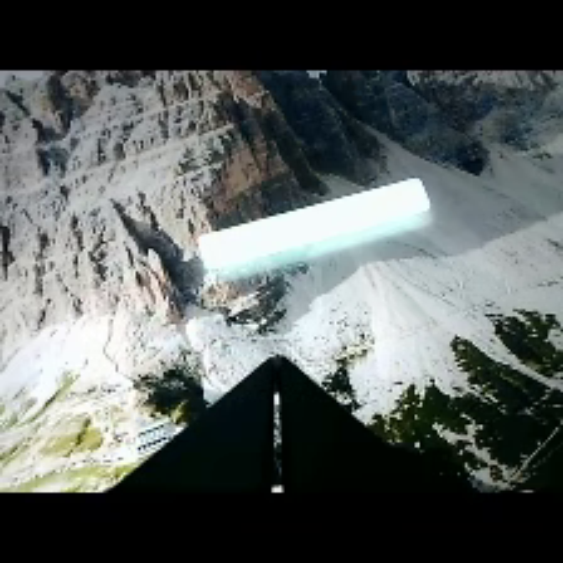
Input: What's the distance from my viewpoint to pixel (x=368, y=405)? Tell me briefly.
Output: The camera is 52.1 cm from pixel (x=368, y=405).
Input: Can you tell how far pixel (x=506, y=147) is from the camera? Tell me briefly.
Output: Its depth is about 63.7 cm.
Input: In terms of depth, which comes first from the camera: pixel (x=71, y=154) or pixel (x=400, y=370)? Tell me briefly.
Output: Pixel (x=400, y=370) is closer.
